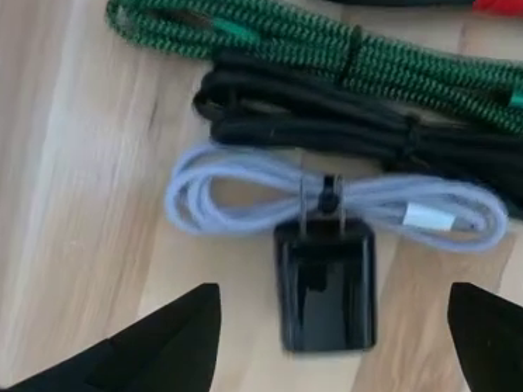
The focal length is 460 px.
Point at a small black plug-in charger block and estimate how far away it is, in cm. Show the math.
Position in the image: (325, 247)
Opposite edges: (322, 193), (330, 350)
Span in the image = √((330 - 322)² + (350 - 193)²) = 157 px
True span ≈ 5.1 cm
Depth = focal length × true span / span in the image = 460 × 5.1 / 157 = 14.9 cm
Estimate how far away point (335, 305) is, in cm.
14.3
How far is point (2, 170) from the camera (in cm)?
15.5
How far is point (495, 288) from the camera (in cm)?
18.2
